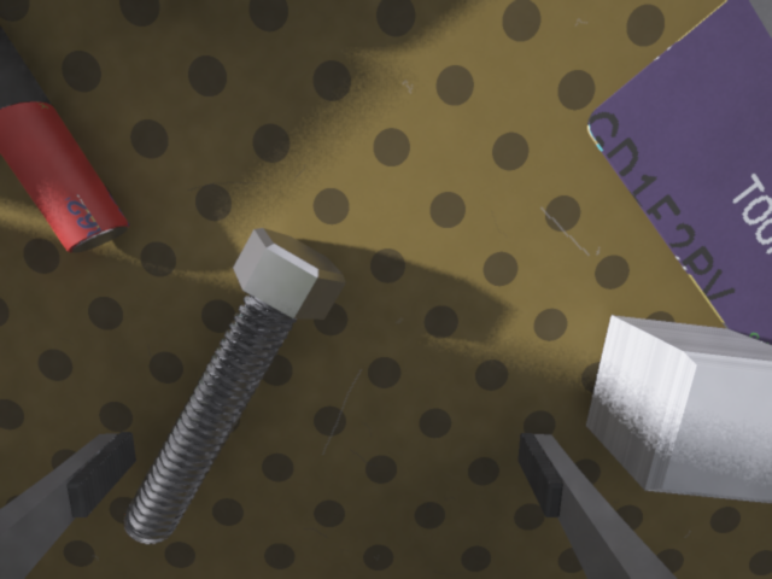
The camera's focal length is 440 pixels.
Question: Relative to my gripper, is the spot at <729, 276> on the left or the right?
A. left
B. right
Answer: B

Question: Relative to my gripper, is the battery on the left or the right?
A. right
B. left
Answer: B

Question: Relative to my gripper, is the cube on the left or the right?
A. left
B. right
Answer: B

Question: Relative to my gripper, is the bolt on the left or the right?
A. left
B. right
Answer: A

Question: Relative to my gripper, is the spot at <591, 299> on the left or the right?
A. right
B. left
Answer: A

